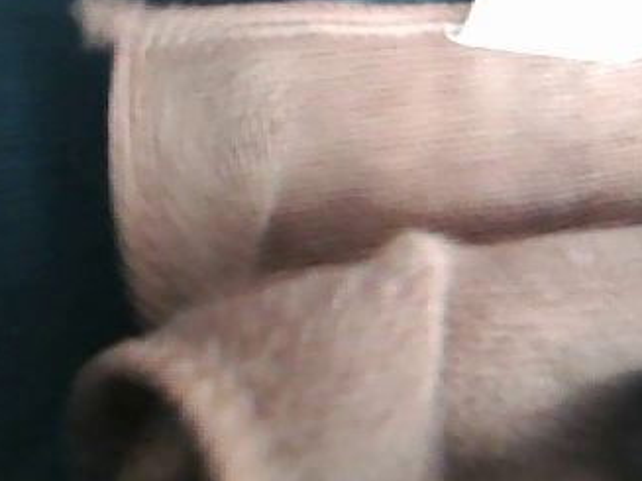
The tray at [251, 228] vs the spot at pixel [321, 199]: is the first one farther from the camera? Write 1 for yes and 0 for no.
can't see any tray
Looking at this photo, what's the depth of the towel at [556, 271]? No need to be exact. Don't use digits.
eleven centimetres
